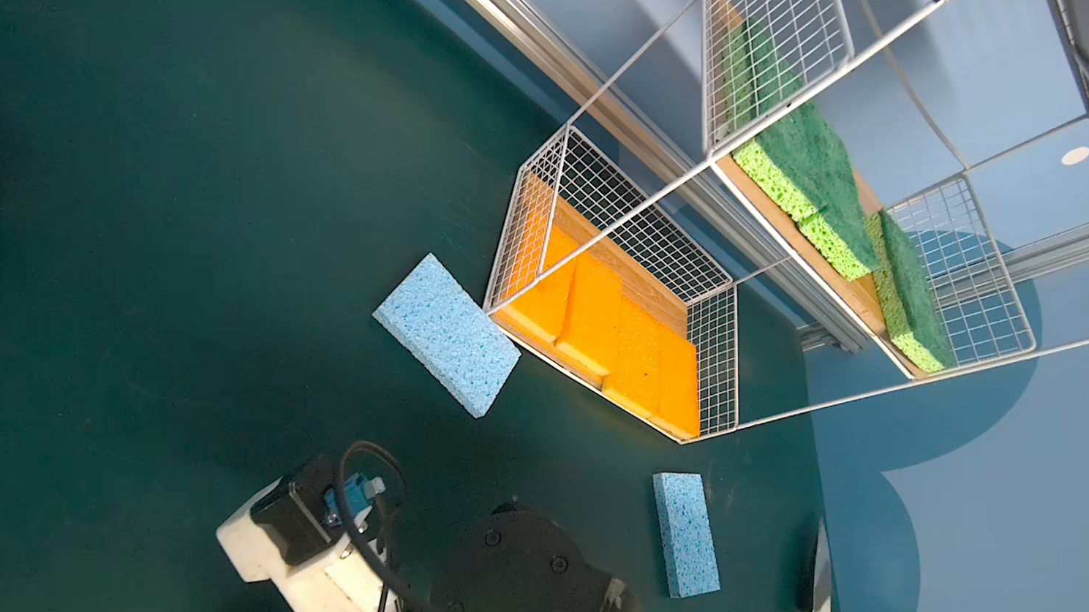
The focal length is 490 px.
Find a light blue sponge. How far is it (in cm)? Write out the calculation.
Pixel: (431, 314)
Edges: (401, 284), (502, 384)
Span in the image = √((502 − 401)² + (384 − 284)²) = 142 px
Physical span ≈ 11.4 cm
Depth = focal length × physical span / span in the image = 490 × 11.4 / 142 = 39.3 cm
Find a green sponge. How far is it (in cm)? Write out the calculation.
Pixel: (904, 286)
Edges: (876, 213), (931, 372)
Span in the image = √((931 − 876)² + (372 − 213)²) = 168 px
Physical span ≈ 13.2 cm
Depth = focal length × physical span / span in the image = 490 × 13.2 / 168 = 38.5 cm
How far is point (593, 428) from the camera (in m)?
0.50
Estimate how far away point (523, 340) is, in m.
0.46
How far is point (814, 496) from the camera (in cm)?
76.7
